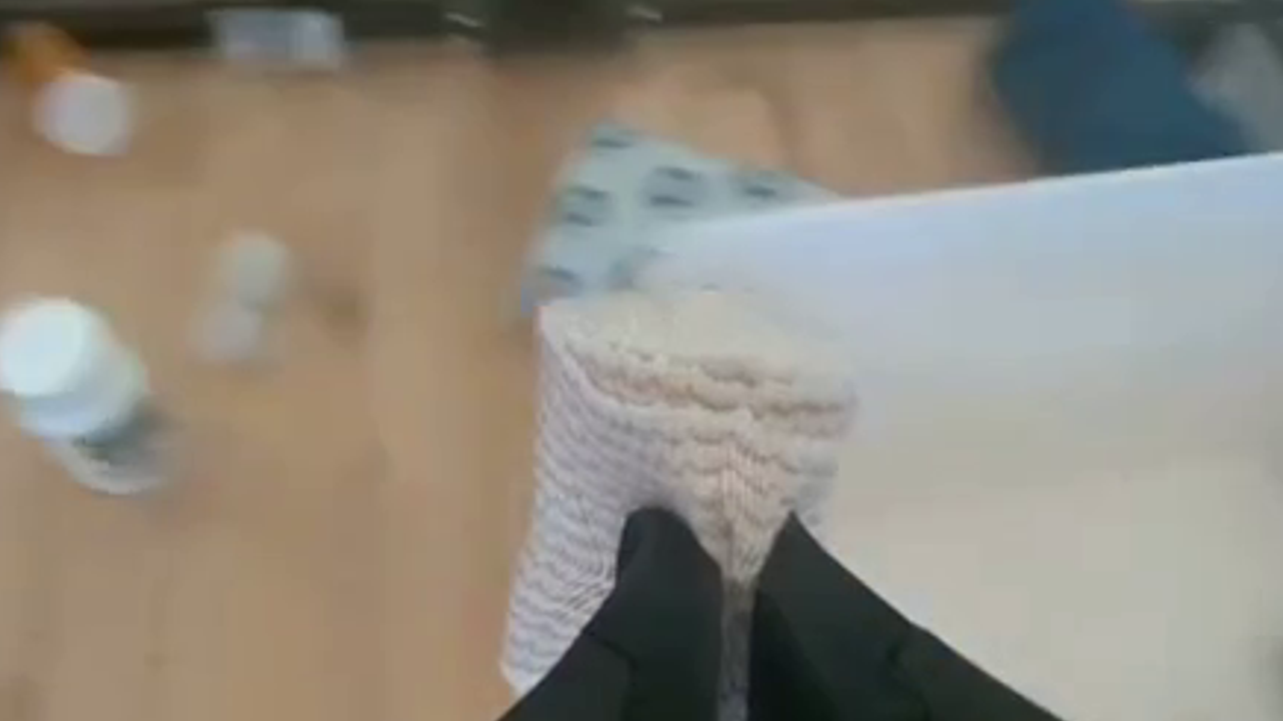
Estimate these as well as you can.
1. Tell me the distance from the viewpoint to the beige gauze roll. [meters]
Depth: 0.110 m.
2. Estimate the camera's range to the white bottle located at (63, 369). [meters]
About 0.356 m.
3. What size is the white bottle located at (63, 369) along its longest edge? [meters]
Maybe 0.097 m.
